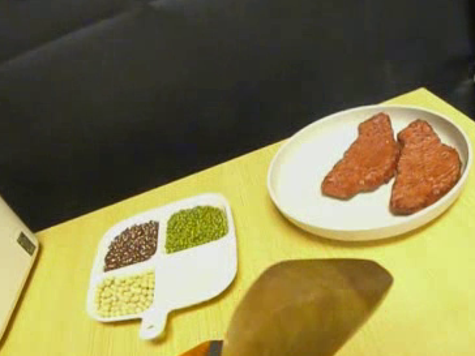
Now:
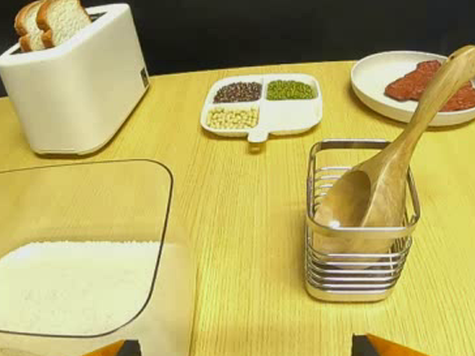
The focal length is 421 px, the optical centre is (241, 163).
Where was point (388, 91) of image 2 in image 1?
[325, 190]
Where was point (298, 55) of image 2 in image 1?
[214, 151]
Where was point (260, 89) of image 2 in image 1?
[157, 233]
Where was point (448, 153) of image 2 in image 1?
[439, 281]
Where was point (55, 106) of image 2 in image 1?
out of view
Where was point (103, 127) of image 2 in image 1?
out of view
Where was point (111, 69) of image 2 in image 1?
out of view
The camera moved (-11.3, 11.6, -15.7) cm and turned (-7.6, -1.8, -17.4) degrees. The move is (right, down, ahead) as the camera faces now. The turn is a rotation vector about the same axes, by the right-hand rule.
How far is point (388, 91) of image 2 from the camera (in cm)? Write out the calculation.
Same point in image 1: (325, 190)
Lens distortion: too large to triangulate
Depth ≈ 54.9 cm
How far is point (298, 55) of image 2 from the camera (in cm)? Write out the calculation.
Same point in image 1: (214, 151)
Lens distortion: too large to triangulate
Depth ≈ 80.0 cm
